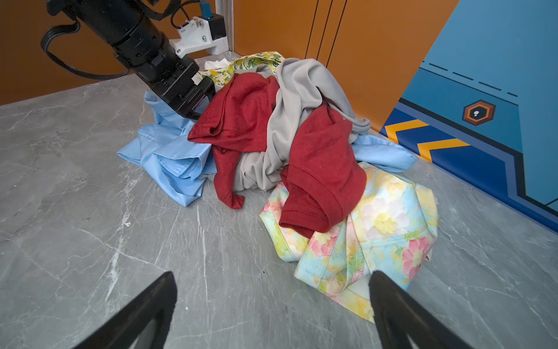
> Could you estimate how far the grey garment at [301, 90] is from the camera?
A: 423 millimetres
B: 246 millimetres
B
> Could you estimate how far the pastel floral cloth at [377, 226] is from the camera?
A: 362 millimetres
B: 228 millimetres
B
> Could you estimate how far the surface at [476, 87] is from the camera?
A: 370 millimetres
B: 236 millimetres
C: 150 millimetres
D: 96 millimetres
A
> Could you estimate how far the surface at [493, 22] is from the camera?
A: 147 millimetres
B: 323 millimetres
B
